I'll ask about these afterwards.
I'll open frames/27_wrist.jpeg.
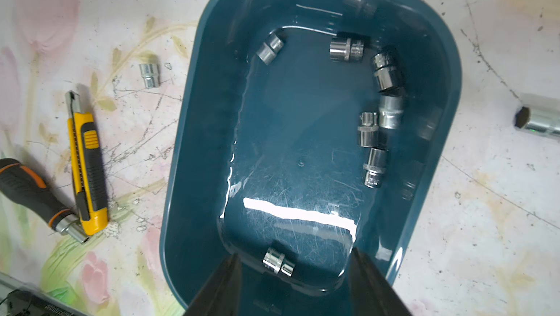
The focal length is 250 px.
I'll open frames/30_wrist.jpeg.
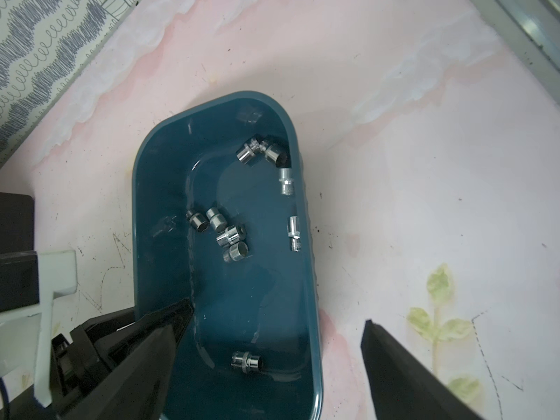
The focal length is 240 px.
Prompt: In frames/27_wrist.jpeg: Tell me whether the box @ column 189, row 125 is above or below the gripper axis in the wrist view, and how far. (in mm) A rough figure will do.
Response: Up 9 mm.

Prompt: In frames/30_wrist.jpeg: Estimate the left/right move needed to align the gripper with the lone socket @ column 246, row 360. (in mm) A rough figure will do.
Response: Left 18 mm.

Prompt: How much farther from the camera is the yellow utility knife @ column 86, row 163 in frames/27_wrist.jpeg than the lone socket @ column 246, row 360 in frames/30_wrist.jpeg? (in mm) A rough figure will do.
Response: 56 mm.

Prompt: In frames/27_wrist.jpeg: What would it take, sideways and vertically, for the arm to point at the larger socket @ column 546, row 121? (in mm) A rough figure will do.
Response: Right 164 mm, up 21 mm.

